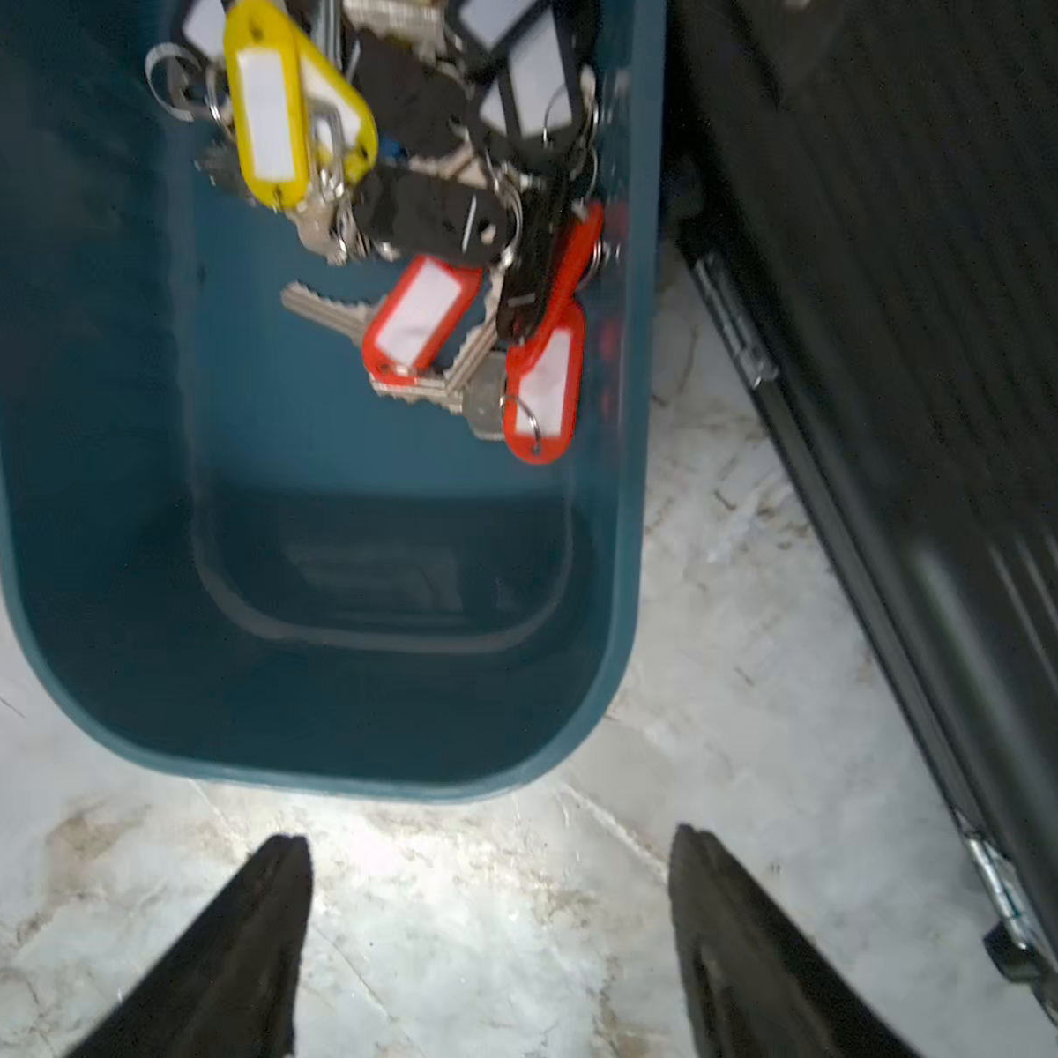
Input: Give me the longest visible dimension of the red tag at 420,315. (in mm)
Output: Around 42mm long.
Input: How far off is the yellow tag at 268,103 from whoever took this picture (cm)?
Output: About 17.5cm.
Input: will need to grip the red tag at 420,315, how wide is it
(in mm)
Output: My estimate is 23mm.
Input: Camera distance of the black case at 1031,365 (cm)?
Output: 11.5cm, roughly.
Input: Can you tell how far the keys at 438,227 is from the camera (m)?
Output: Maybe 0.183m.
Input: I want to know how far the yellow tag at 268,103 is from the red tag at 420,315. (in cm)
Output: About 7.0cm apart.
